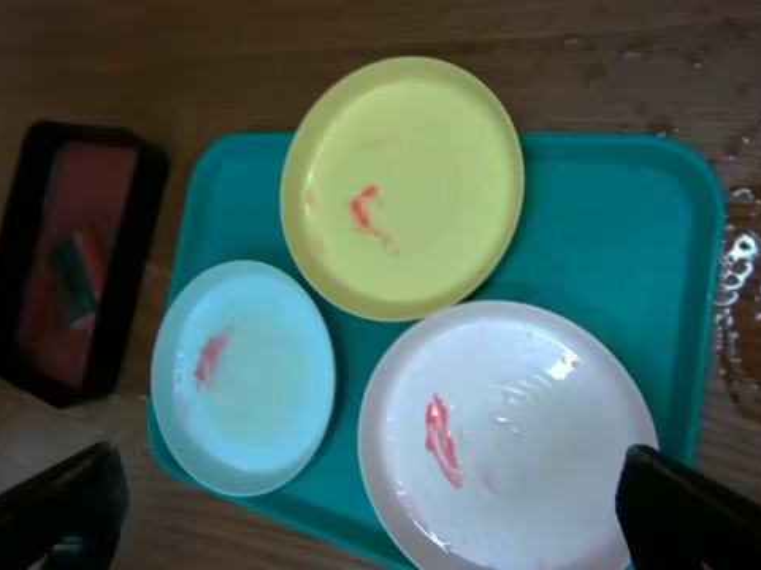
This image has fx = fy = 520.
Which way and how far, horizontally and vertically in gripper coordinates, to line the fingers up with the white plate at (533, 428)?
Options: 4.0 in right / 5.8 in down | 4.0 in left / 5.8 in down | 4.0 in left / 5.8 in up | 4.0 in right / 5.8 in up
4.0 in right / 5.8 in down
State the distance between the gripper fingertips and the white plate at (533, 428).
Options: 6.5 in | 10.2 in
10.2 in
